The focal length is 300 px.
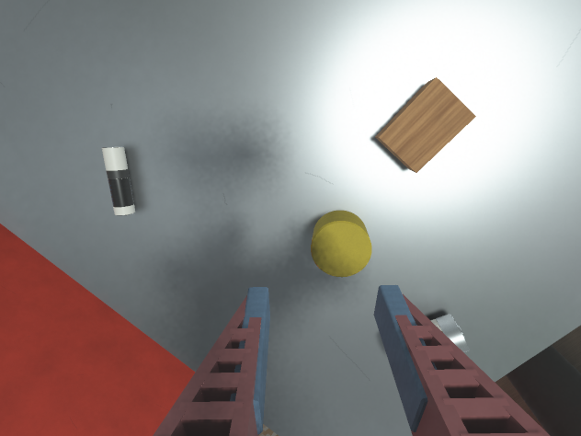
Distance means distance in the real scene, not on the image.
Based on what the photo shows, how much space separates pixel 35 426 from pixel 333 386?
0.453m

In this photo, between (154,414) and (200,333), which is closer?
(200,333)

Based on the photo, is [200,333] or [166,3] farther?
[200,333]

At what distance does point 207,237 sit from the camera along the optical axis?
0.763 ft

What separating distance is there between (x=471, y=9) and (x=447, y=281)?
0.568 ft

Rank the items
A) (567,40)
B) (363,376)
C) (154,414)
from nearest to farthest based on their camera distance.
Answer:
(567,40), (363,376), (154,414)

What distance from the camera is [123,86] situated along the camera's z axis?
0.209m

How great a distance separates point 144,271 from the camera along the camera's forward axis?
0.818ft

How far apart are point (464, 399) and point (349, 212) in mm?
152

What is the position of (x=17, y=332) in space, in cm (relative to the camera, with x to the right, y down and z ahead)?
(-44.9, 18.9, 48.4)

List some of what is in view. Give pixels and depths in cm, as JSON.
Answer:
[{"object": "battery", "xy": [119, 180], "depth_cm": 21.5}, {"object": "cylinder", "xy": [340, 244], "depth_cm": 18.9}, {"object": "block", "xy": [425, 125], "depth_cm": 17.5}]

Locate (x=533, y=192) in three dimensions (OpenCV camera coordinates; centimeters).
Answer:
(15.8, -1.6, 19.2)

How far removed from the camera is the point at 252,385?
0.065m

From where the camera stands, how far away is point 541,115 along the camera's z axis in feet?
0.590

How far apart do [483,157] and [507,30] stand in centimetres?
7.2

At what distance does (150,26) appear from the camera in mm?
196

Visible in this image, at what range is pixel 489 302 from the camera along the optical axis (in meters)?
0.216

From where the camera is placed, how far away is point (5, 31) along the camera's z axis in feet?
0.688
